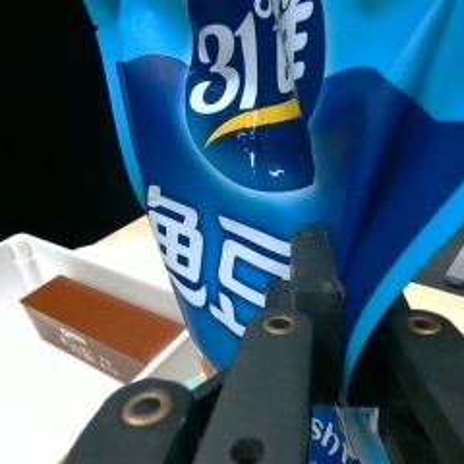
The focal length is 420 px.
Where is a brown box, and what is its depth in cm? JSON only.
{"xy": [97, 325], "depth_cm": 37.6}
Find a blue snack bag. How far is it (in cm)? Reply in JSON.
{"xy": [341, 113], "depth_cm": 8.4}
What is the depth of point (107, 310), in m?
0.393
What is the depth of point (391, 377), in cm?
7.6
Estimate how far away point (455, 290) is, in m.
1.424
